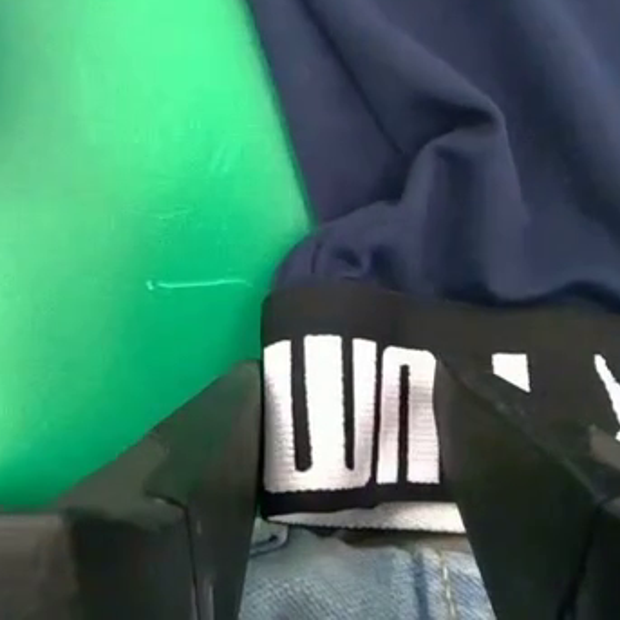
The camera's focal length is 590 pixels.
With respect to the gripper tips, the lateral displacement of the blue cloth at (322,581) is 0.4 centimetres left.
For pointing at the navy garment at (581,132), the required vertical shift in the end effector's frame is up.
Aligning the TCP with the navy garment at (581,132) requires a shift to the right.
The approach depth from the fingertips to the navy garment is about 2.4 centimetres.
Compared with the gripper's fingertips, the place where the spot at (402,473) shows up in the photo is lower.
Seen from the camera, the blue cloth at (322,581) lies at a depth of 11.4 centimetres.
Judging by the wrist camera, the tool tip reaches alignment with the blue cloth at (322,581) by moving down.
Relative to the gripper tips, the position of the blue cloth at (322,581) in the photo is lower.
